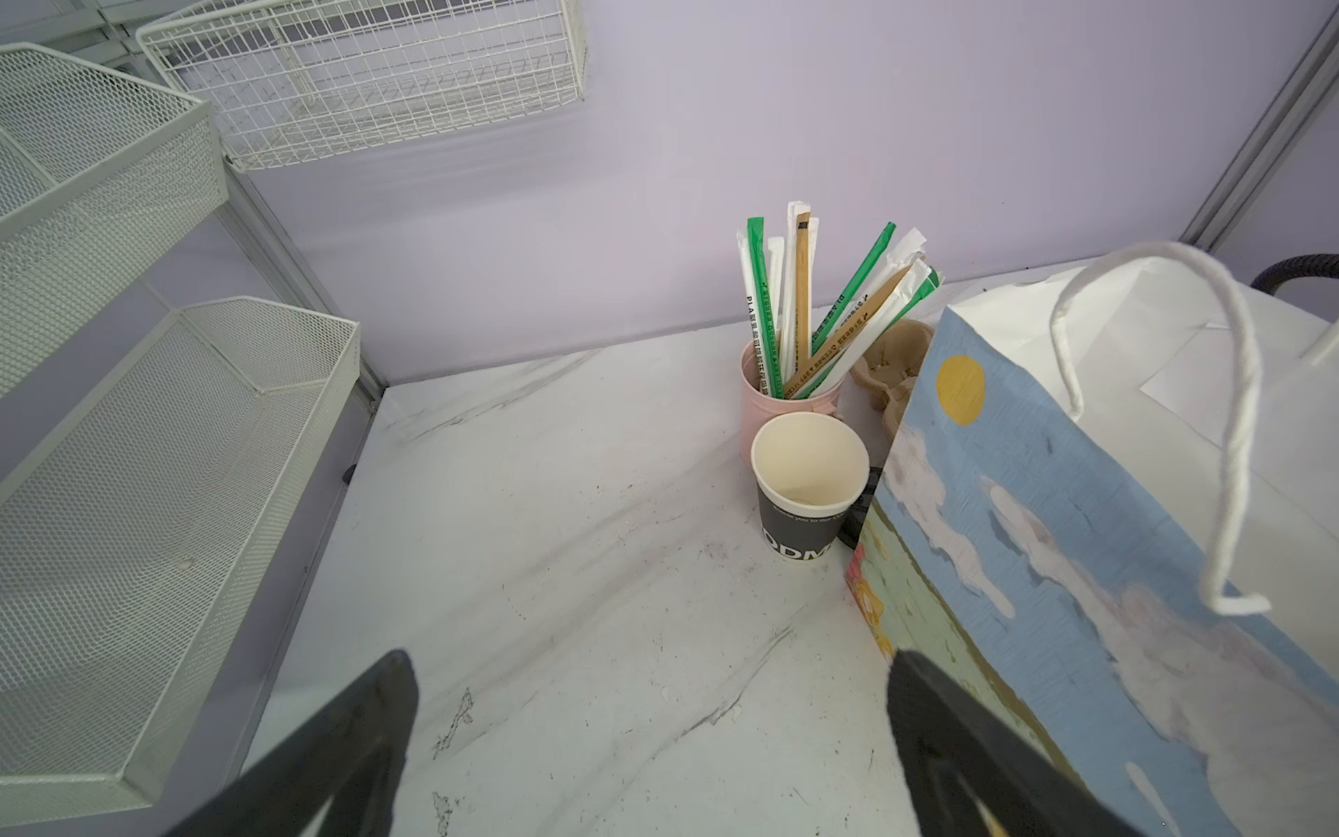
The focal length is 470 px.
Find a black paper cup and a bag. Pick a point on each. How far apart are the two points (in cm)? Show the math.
Black paper cup: pixel (811, 457), depth ≈ 40.3 cm
Bag: pixel (1029, 568), depth ≈ 19.9 cm
Offset across the image ≈ 3.6 cm
Depth offset = 40.3 − 19.9 = 20.4 cm
Distance = √(offset across the image² + depth offset²) = √(3.6² + 20.4²) = 20.7 cm
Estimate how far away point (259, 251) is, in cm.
52.1
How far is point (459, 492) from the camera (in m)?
0.529
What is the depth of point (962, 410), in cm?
22.1
